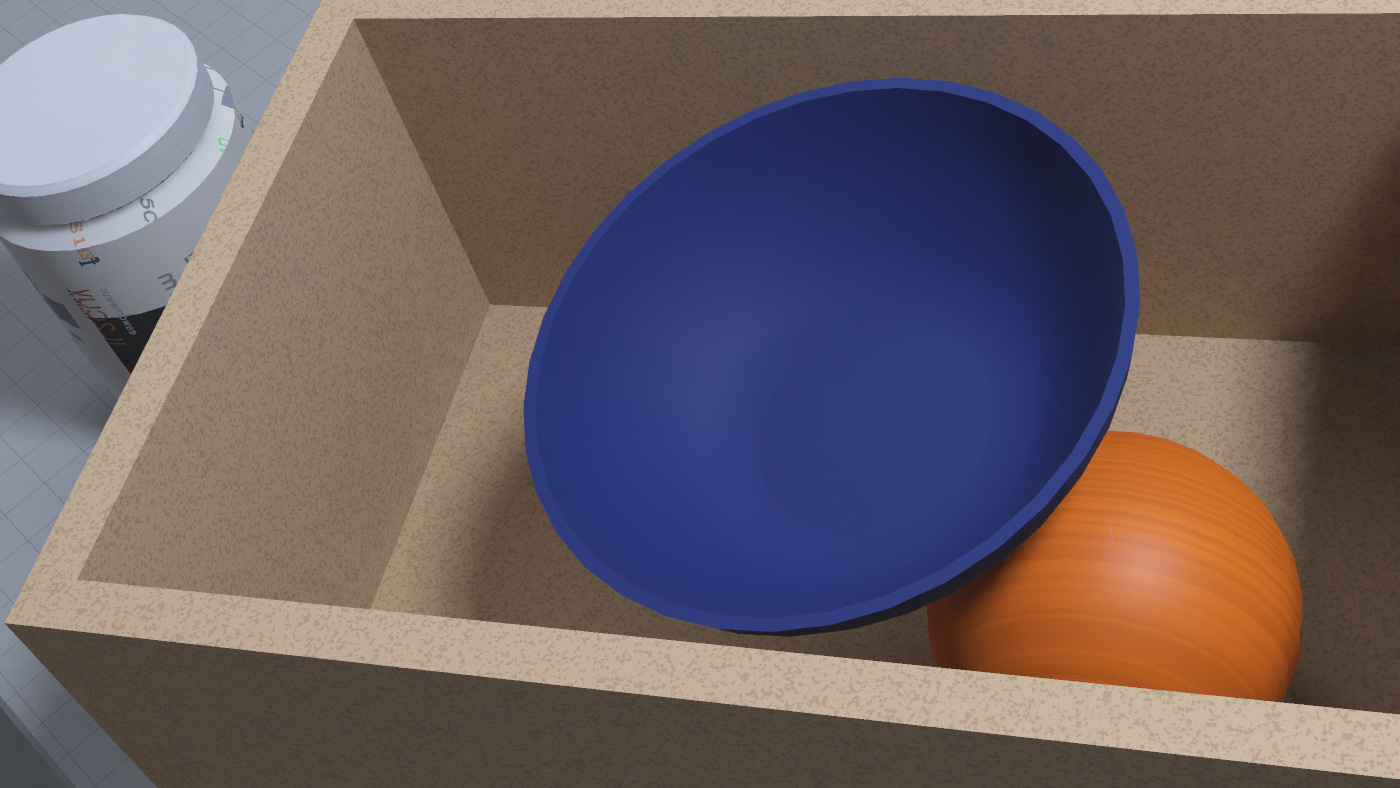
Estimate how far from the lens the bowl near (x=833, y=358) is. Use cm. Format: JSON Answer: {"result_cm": 48.4}
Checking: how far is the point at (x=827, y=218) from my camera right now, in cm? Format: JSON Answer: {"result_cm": 49.0}
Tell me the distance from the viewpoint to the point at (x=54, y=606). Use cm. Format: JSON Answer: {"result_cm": 43.7}
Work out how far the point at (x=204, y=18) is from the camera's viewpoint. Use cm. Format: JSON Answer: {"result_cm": 75.7}
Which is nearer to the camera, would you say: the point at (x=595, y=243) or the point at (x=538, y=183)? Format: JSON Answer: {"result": "point at (x=595, y=243)"}
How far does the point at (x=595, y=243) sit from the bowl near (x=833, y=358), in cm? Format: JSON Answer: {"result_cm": 6.2}
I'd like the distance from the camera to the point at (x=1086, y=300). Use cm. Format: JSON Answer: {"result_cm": 44.4}
